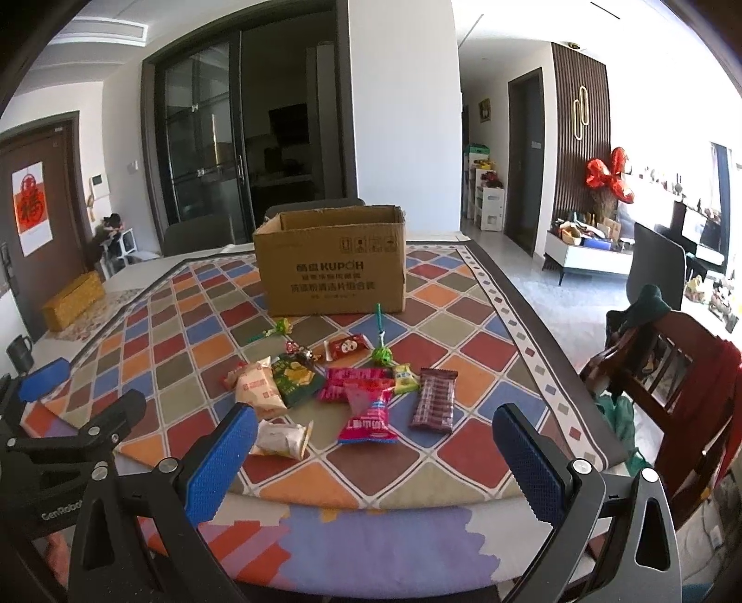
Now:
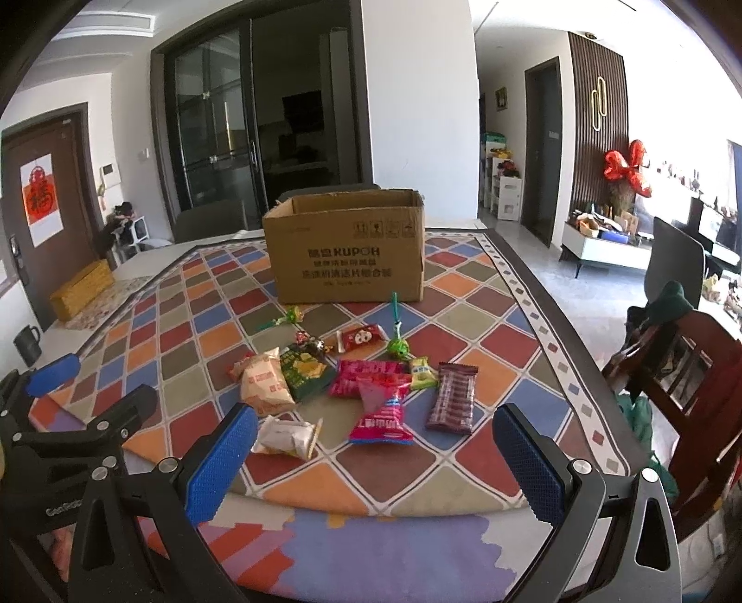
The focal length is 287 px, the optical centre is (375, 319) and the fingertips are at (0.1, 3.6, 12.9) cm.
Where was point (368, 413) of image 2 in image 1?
[355, 415]
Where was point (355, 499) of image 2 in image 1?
[346, 494]
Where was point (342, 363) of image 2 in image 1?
[330, 371]
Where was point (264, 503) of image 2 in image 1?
[261, 501]
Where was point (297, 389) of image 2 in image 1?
[288, 395]
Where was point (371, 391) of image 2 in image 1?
[358, 395]
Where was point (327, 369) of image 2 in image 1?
[316, 376]
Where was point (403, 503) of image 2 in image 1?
[390, 497]
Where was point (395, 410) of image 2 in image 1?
[380, 411]
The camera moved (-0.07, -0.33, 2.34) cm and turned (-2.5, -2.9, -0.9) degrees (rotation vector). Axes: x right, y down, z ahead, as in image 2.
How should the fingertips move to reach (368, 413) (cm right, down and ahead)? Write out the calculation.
Match in image 1: (355, 415)
Lens distortion: small
With the camera's turn undone = (355, 415) rotated by (2.5, 2.9, 0.9) degrees = (368, 401)
Shift in y = 401 - 413 = -12 px
Pixels from centre = 401 - 319 = 82 px
Depth = (focal length * move down - pixels from centre * move ahead) / shift = (287 * (-0.33) - 82 * 2.34) / (-12) = (-94.71 - 191.88) / (-12) = -286.59 / (-12) = 23.9 cm
Right of the camera: about -0.6 cm
Down from the camera: about 8.1 cm
Offset = (right, down, depth) - fingertips = (-0.6, 8.1, 23.9) - (0.1, 3.6, 12.9) = (-0.7, 4.5, 11.0) cm
Between the fingers? no
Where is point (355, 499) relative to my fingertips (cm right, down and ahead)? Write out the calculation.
Match in image 1: (346, 494)
Lens distortion: large, but it mostly cancels out here
With the camera's turn undone = (346, 494) rotated by (2.5, 2.9, 0.9) degrees = (359, 476)
Shift in y = 476 - 499 = -23 px
Pixels from centre = 476 - 319 = 157 px
Depth = (focal length * move down - pixels from centre * move ahead) / shift = (287 * (-0.33) - 157 * 2.34) / (-23) = (-94.71 - 367.38) / (-23) = -462.09 / (-23) = 20.1 cm
Right of the camera: about -1.6 cm
Down from the camera: about 14.7 cm
Offset = (right, down, depth) - fingertips = (-1.6, 14.7, 20.1) - (0.1, 3.6, 12.9) = (-1.7, 11.1, 7.2) cm
Between the fingers? no
